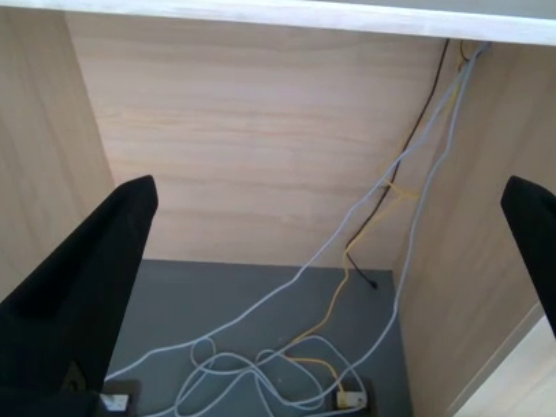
The camera is separated from the spot at pixel 291,393 by 111 centimeters.
The camera is separated from the spot at pixel 503,77 by 73 centimeters.
The camera is separated from the spot at pixel 272,170 by 109 centimeters.
The camera is separated from the spot at pixel 181,283 by 130 centimeters.
The camera is separated from the spot at pixel 204,248 by 131 centimeters.
The camera is separated from the spot at pixel 137,148 by 106 centimeters.
Seen from the camera, the spot at pixel 176,211 lies at a depth of 121 centimeters.
The vector from the spot at pixel 503,77 to the spot at pixel 272,170 has a length of 53 centimeters.
